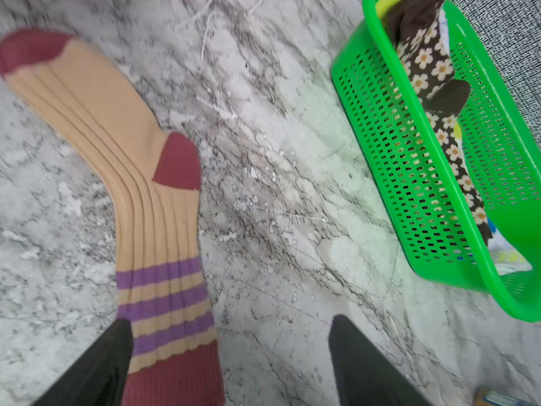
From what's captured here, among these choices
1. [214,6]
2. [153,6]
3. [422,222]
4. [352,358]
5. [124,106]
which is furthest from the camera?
[422,222]

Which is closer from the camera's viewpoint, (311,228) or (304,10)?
(311,228)

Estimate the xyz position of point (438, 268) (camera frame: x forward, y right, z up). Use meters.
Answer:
(0.343, 0.190, -0.068)

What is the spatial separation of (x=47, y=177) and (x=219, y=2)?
0.274 meters

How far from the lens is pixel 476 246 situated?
28.4 cm

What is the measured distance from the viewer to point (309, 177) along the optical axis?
0.322 meters

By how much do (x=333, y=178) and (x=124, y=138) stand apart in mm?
246

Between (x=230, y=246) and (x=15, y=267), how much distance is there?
0.517 ft

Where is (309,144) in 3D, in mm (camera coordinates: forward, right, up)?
(336, 46, 69)

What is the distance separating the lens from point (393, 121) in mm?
327

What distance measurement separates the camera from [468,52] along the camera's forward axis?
1.445 ft

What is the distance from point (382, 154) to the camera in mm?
352

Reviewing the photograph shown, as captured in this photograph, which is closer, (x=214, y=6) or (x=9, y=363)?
(x=9, y=363)

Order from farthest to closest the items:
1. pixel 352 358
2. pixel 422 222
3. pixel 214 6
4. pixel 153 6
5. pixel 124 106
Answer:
pixel 422 222
pixel 214 6
pixel 153 6
pixel 124 106
pixel 352 358

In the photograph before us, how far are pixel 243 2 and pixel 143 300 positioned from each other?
1.150 feet

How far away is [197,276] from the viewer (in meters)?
0.217

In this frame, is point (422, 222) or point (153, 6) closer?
point (153, 6)

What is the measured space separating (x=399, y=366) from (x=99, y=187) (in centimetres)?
35.9

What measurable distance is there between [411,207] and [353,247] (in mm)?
82

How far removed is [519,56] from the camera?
44.8 centimetres

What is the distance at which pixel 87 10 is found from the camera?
0.693ft

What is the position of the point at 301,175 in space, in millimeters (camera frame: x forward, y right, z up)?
(317, 34, 31)

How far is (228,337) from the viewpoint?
0.742 ft
